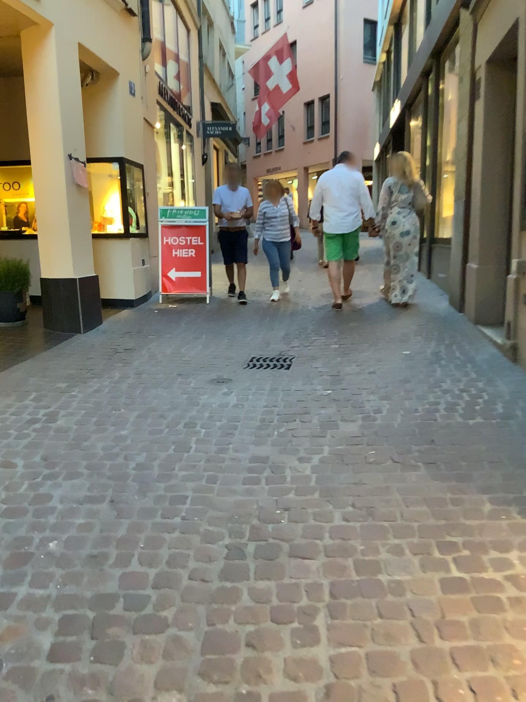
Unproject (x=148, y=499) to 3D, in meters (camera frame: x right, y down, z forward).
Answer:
(-0.50, 0.68, 2.54)

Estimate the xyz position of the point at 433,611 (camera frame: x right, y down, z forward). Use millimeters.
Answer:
(522, 818, 1773)

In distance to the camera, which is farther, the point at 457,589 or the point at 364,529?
the point at 364,529

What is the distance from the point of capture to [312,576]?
6.50ft

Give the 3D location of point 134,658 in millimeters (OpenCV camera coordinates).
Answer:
(-364, 898, 1658)

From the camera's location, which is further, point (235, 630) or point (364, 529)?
point (364, 529)

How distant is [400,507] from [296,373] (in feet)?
6.69

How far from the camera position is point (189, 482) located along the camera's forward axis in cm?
269

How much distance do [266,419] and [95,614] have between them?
1742mm

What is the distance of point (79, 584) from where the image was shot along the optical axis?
197 centimetres

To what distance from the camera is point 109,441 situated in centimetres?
313

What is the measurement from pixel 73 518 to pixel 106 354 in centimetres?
270

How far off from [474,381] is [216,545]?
2406 millimetres

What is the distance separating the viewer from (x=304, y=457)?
2.91 metres

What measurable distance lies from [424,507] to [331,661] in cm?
92

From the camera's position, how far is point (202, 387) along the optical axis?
4.08 metres

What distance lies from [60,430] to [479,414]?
2383 mm

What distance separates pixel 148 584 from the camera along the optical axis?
77.6 inches

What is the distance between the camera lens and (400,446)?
2963 mm

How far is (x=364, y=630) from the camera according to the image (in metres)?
1.71
